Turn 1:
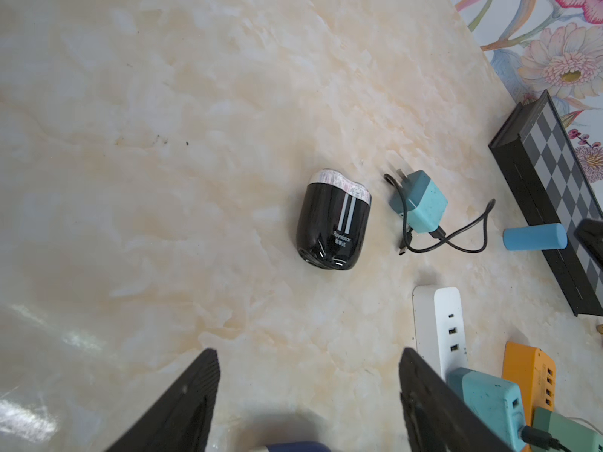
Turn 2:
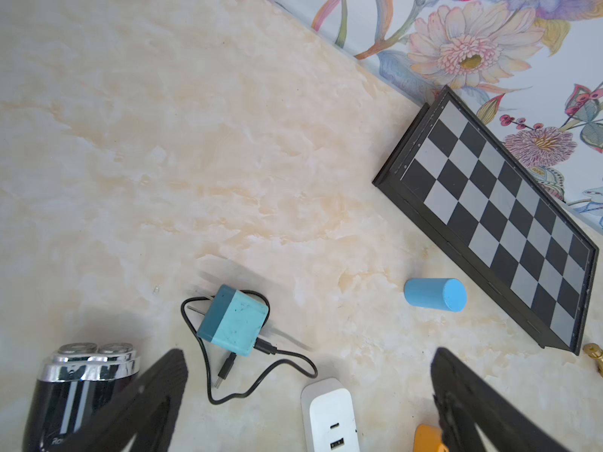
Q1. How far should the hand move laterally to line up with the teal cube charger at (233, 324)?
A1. For the teal cube charger at (233, 324): 6.1 cm to the left.

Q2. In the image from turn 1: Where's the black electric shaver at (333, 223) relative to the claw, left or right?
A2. Right, that's it.

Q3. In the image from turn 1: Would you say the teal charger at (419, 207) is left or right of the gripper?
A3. Pretty sure it's right.

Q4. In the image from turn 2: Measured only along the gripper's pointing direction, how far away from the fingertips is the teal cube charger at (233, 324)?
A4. It's 8.4 cm.

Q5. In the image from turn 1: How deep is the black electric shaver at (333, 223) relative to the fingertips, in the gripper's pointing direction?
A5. About 10.2 cm.

